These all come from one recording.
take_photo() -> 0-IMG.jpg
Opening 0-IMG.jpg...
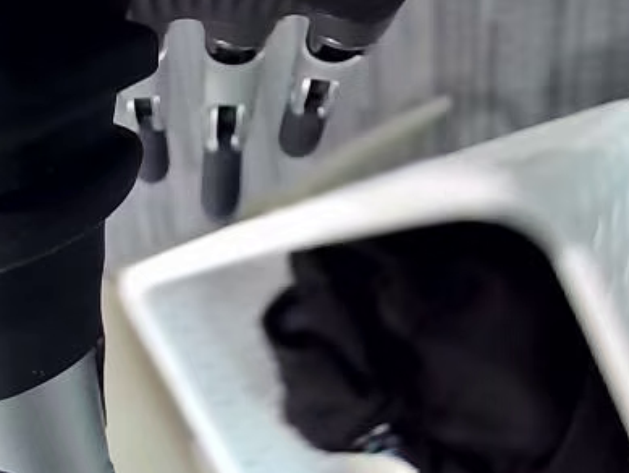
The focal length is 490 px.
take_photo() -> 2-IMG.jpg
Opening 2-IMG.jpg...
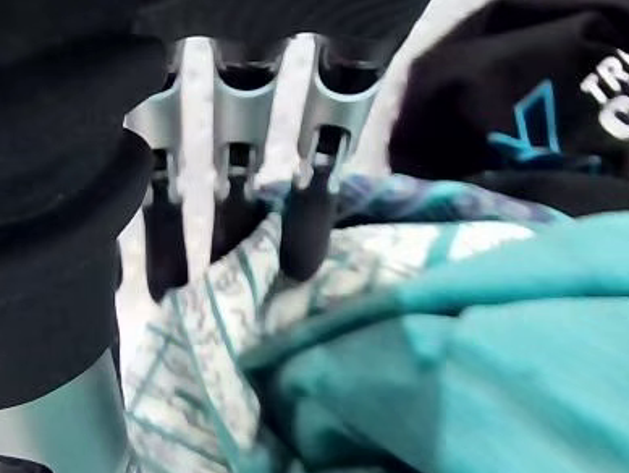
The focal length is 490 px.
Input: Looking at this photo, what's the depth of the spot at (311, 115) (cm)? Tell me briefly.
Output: 12.0cm, roughly.
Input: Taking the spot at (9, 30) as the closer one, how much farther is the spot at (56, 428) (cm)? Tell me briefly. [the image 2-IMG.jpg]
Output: Approximately 2.9cm.
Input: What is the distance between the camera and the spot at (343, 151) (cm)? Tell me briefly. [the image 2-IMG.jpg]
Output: 12.5cm.
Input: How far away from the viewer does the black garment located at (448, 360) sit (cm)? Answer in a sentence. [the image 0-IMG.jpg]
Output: I'd estimate 31.8cm.
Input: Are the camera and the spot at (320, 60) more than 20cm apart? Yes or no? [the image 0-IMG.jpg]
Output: no
